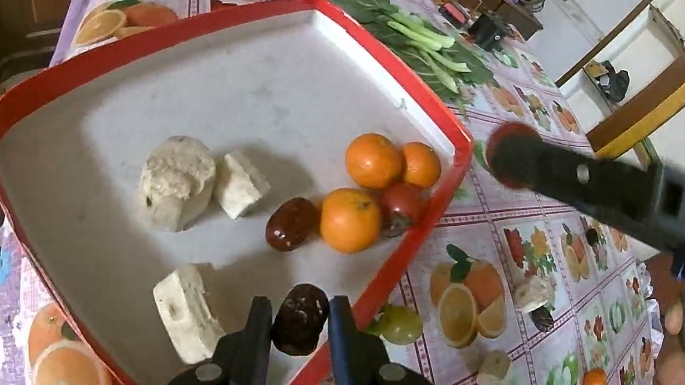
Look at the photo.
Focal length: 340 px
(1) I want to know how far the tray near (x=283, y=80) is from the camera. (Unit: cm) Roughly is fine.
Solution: 24 centimeters
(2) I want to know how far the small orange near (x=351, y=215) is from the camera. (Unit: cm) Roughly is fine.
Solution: 17 centimeters
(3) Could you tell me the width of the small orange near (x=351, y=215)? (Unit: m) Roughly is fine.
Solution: 0.03 meters
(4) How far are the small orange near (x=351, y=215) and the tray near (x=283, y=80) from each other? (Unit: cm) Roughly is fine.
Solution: 13 centimeters
